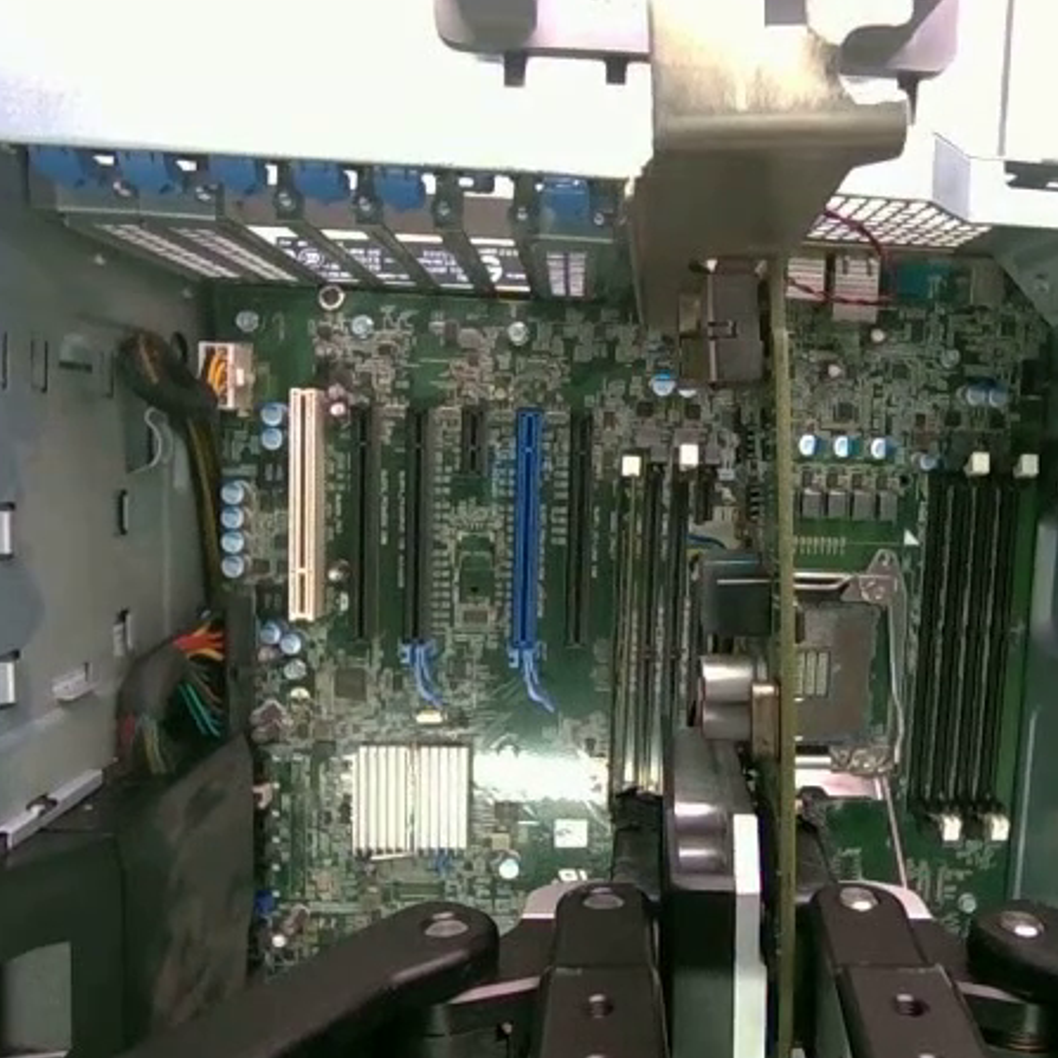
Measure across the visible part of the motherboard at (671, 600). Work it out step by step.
Actual span ~ 30.7 cm
Endpoints: (258, 627), (1031, 577)
Span in the image = sqrt((1031 - 258)**2 + (627 - 577)**2) = 775 px
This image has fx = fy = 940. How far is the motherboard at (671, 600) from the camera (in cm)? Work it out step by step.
Distance from the camera = focal length * actual span / span in the image = 940 * 30.7 / 775 = 37.2 cm
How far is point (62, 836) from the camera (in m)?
0.241
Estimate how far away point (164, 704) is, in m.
0.299
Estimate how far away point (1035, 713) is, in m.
0.379
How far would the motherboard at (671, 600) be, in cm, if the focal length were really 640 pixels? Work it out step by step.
Distance from the camera = focal length * actual span / span in the image = 640 * 30.7 / 775 = 25.4 cm
